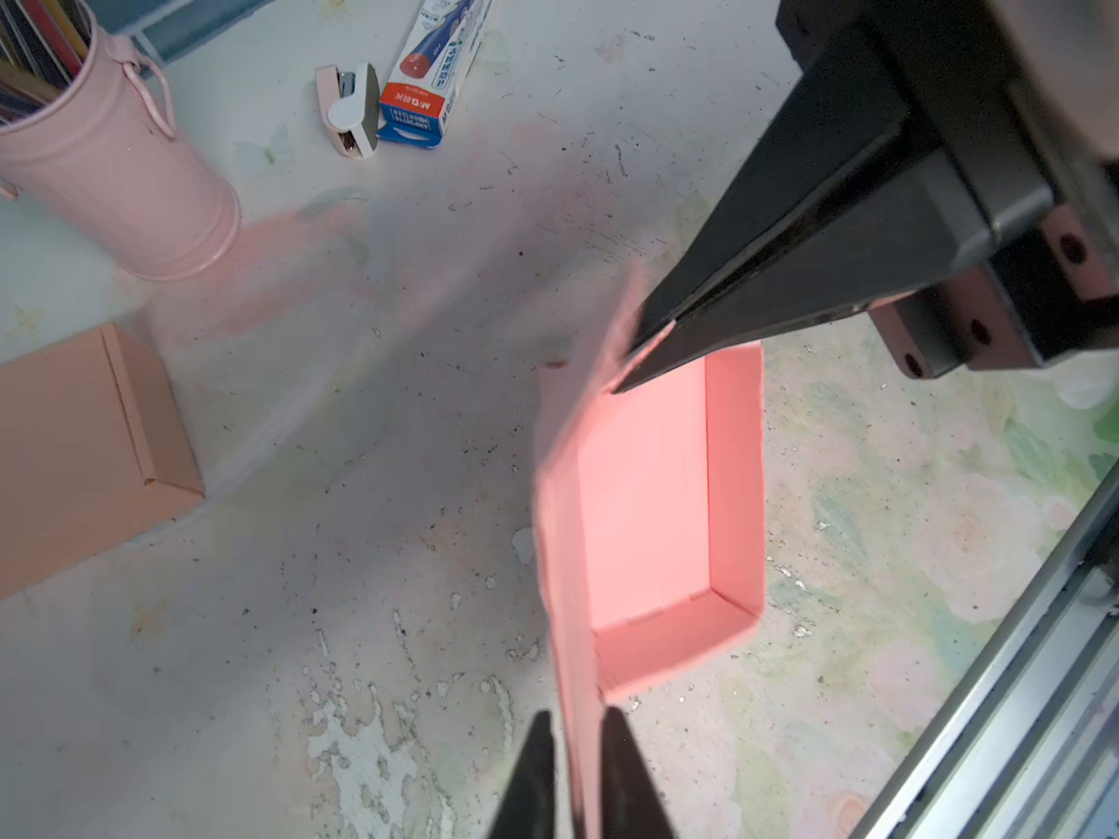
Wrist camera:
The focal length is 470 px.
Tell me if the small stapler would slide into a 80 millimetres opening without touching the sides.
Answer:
Yes
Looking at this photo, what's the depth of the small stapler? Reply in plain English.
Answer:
It's 345 millimetres away.
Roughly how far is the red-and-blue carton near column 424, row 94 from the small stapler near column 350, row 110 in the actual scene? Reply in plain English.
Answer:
Roughly 57 millimetres in a straight line.
